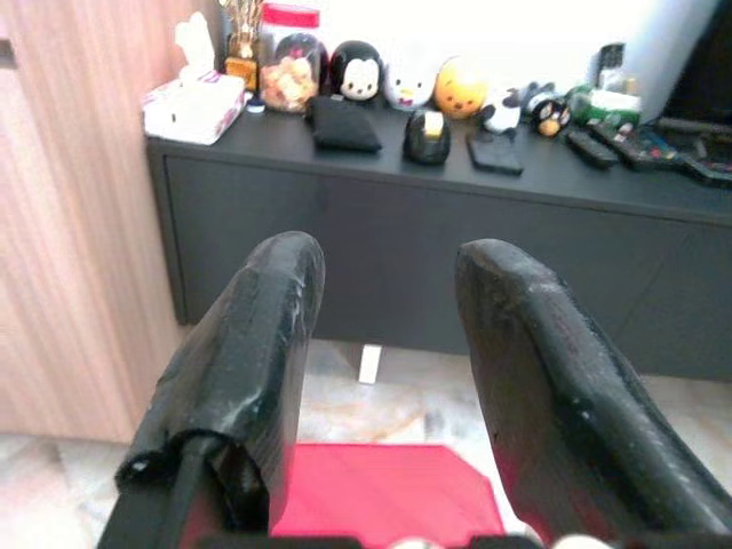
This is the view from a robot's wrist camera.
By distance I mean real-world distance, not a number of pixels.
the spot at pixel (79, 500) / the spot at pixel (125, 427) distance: 17 centimetres
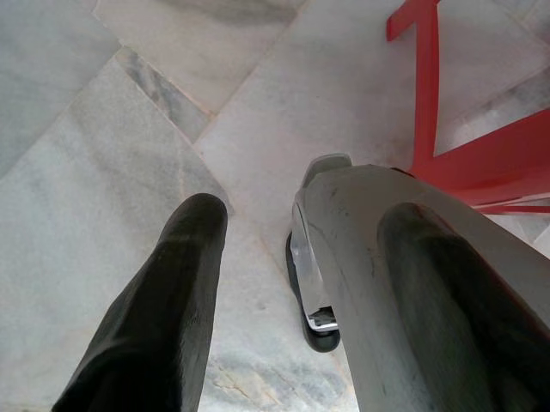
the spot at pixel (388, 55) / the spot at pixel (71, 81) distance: 53 centimetres
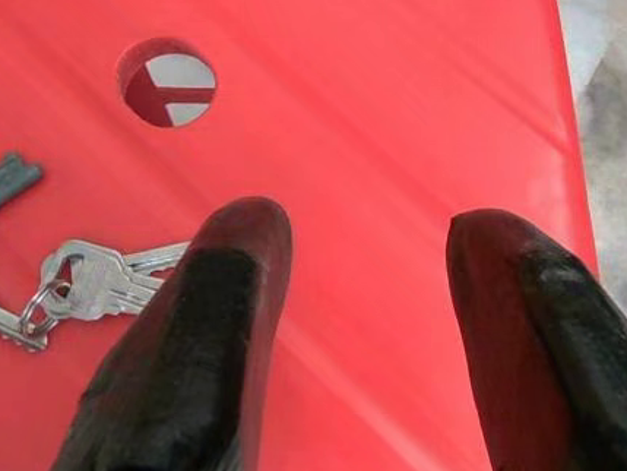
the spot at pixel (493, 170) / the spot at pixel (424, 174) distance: 2 centimetres
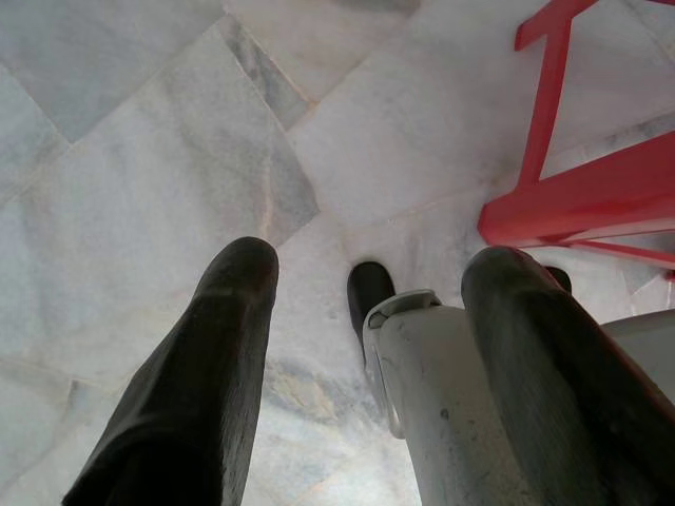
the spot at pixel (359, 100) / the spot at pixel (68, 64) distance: 46 centimetres
